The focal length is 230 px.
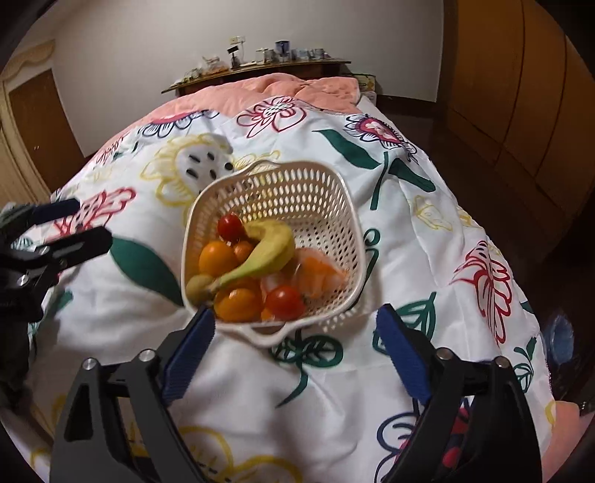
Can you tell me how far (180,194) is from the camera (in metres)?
0.243

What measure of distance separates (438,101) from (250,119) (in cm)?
318.2

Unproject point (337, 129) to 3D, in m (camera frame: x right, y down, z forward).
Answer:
(0.081, -0.229, 0.405)

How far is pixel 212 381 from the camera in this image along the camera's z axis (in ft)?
0.441

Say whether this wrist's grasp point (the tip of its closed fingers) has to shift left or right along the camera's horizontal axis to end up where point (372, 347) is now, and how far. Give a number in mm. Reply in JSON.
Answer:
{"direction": "right", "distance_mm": 61}

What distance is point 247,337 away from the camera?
0.163m

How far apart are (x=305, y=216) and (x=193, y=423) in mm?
244

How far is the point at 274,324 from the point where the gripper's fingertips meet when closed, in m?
0.050

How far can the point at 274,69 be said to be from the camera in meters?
1.814

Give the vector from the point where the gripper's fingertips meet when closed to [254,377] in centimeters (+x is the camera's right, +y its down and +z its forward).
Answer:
(-3.2, 6.1, 1.8)

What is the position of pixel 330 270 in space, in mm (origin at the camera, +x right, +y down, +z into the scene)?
(30, 22, 198)

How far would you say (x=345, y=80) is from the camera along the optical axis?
3.373ft

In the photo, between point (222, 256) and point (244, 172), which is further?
point (244, 172)

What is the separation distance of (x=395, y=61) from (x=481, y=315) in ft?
10.483

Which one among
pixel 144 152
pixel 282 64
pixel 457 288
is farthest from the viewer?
pixel 282 64

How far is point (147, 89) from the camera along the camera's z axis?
200.0 cm

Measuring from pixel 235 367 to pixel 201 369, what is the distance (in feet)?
0.085

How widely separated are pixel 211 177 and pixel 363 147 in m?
0.277

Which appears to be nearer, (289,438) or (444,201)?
(289,438)

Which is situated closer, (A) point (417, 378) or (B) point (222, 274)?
(A) point (417, 378)

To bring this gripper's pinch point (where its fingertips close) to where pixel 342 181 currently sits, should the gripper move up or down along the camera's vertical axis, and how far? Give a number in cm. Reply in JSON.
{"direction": "up", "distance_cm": 9.6}

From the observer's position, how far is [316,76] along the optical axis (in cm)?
187.0

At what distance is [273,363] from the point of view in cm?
16.8

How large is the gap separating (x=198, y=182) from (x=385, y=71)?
10.049ft

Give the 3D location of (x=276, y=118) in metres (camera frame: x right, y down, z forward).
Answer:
(-0.041, -0.275, 0.441)

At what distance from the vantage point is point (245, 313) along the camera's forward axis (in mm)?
180

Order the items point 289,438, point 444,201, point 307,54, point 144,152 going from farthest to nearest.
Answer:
point 307,54 > point 444,201 > point 144,152 > point 289,438
